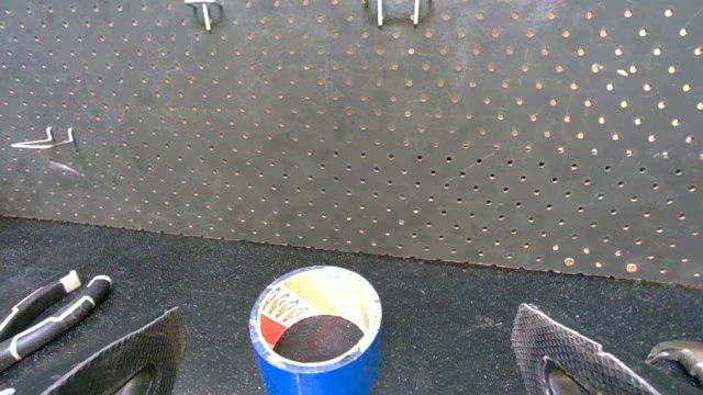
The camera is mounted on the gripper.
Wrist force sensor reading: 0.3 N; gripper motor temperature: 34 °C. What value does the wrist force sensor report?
The wrist force sensor reports 0.3 N.
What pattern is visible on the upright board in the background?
The board is covered with a regular pattern of small round holes.
How far does the camera sit from the tape roll at x=316, y=322?
11.7 inches
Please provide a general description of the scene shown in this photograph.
A roll of blue tape stands on a dark, speckled work surface in front of a grey perforated board with several metal hooks. Dark, textured gripper fingers are visible at the lower left and lower right. A pair of black handles lies at the left edge, and a curved metallic object is partly visible at the right edge.
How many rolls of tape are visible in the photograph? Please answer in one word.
One
